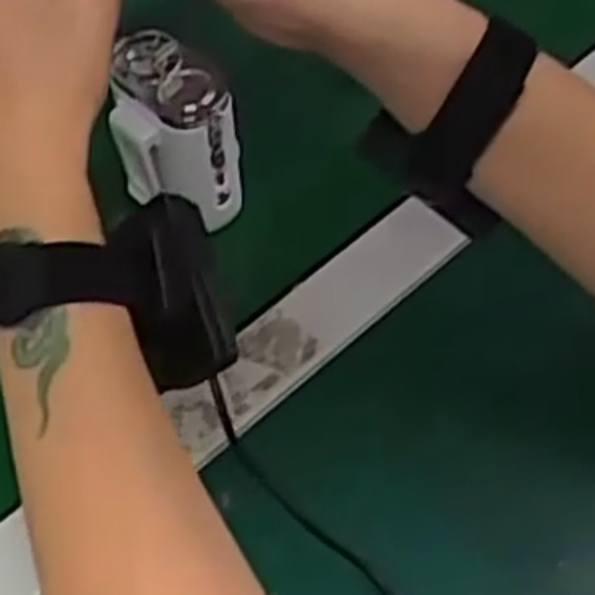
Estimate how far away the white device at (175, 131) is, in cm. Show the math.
Edge pixels: (180, 43), (206, 230)
Real size ≈ 9.3 cm
Size in pixels = √((206 - 180)² + (230 - 43)²) = 189 px
Focal length ≈ 1050 px
Distance = focal length · real size / size in pixels = 1050 · 9.3 / 189 = 51.7 cm
